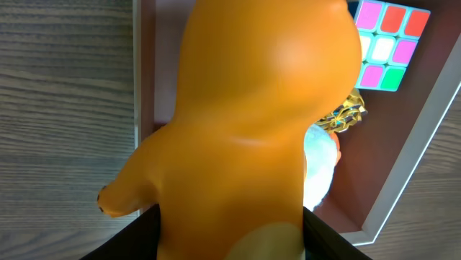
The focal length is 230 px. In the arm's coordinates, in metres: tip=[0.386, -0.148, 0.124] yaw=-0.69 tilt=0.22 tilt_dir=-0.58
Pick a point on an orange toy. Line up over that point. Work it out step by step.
Orange toy: pixel (217, 167)
Spot straight below the gripper: (199, 108)
Gap right in the picture: about -0.006 m, after correcting for the viewing angle (in raw pixels, the point is right of the landing spot)
Gap up in the picture: about 0.029 m, after correcting for the viewing angle (in raw pixels, the point is below the landing spot)
Picture right, in the arm's axes = (cos(yaw), sin(yaw)) = (cos(-0.69), sin(-0.69)) = (0.771, -0.637)
Picture up, in the arm's axes = (-sin(yaw), cos(yaw)) = (0.637, 0.771)
Move = gap right * picture right + gap up * picture up = -0.006 * (0.771, -0.637) + 0.029 * (0.637, 0.771) = (0.014, 0.026) m
Goal = tip + move = (0.386, -0.148) + (0.014, 0.026) = (0.400, -0.122) m
Distance to move = sqrt(0.014^2 + 0.026^2) = 0.030 m
Lined up to begin with (within 0.02 m)? 0.030 >= 0.02, so no
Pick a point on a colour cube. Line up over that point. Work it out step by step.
Colour cube: pixel (390, 22)
Spot straight below the gripper: (199, 108)
Gap right in the picture: about 0.124 m
Gap up in the picture: about 0.071 m
Picture right, in the arm's axes = (cos(yaw), sin(yaw)) = (cos(-0.69), sin(-0.69)) = (0.771, -0.637)
Picture up, in the arm's axes = (-sin(yaw), cos(yaw)) = (0.637, 0.771)
Move = gap right * picture right + gap up * picture up = 0.124 * (0.771, -0.637) + 0.071 * (0.637, 0.771) = (0.141, -0.024) m
Goal = tip + move = (0.386, -0.148) + (0.141, -0.024) = (0.527, -0.172) m
Distance to move = sqrt(0.141^2 + (-0.024)^2) = 0.143 m
Lined up to begin with (within 0.02 m)? 0.143 >= 0.02, so no
